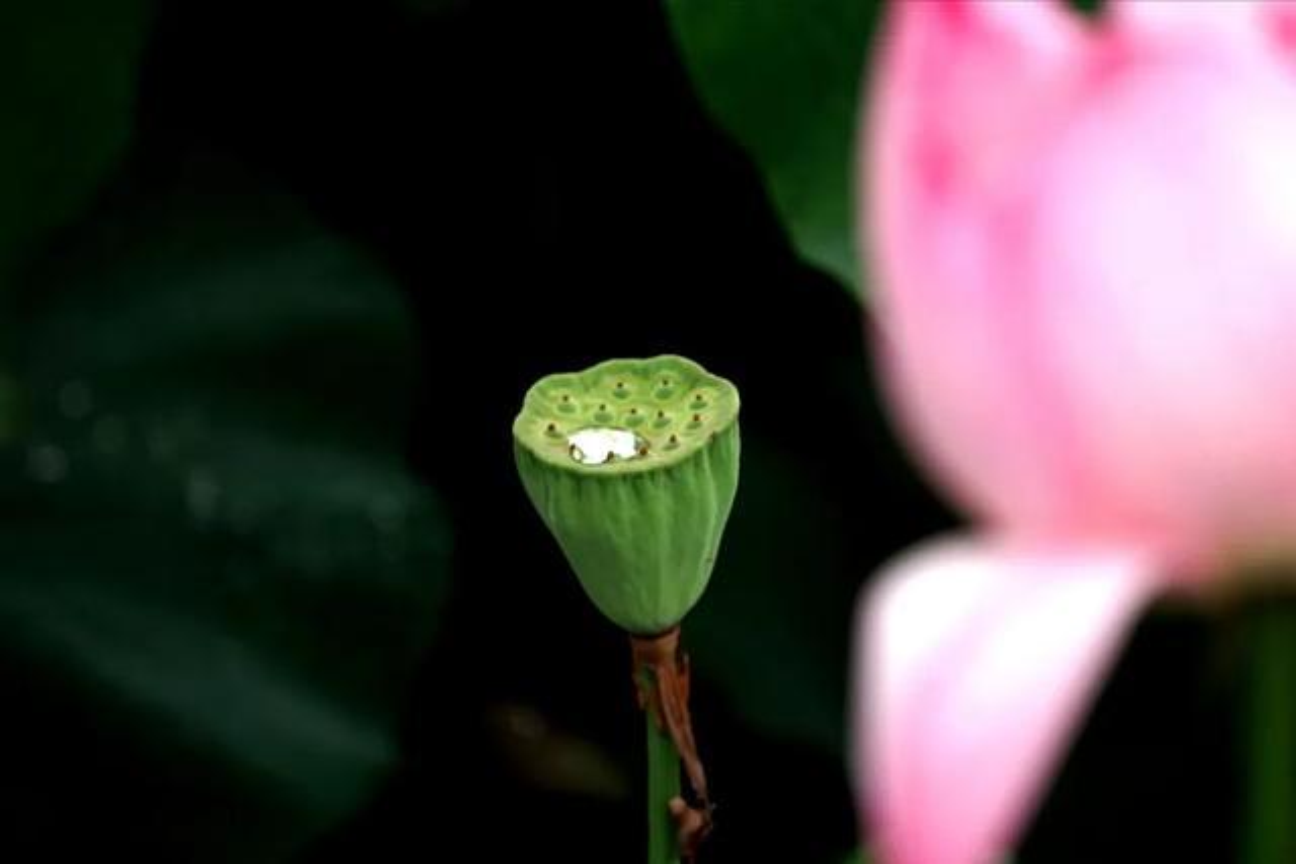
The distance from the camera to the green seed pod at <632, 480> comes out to 133.9 centimeters.
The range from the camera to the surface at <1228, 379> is 102.7 centimeters.
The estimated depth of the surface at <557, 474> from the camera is 134.3 centimeters.
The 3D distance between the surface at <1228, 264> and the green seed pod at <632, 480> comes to 34.7 centimeters.
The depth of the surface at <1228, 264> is 103.0 centimeters.
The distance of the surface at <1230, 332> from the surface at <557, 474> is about 36.3 centimeters.
